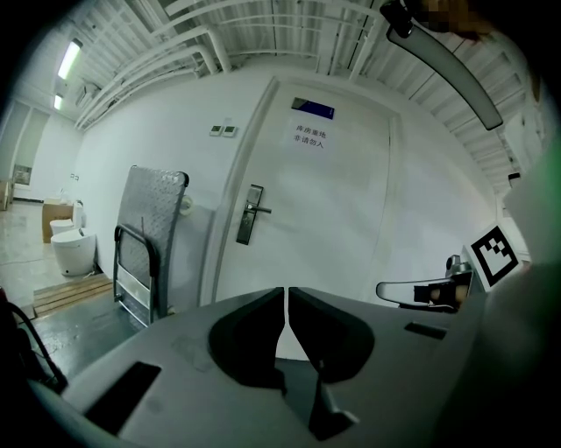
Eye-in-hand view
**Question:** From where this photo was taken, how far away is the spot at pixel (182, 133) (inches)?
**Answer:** 29.7 in

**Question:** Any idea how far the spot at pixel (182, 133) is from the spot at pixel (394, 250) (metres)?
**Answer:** 1.700 m

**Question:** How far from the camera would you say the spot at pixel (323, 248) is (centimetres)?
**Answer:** 69.2 cm

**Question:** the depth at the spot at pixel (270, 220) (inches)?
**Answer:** 27.5 in

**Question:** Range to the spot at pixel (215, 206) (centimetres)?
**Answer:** 73.2 cm

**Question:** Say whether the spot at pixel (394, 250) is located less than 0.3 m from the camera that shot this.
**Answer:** no

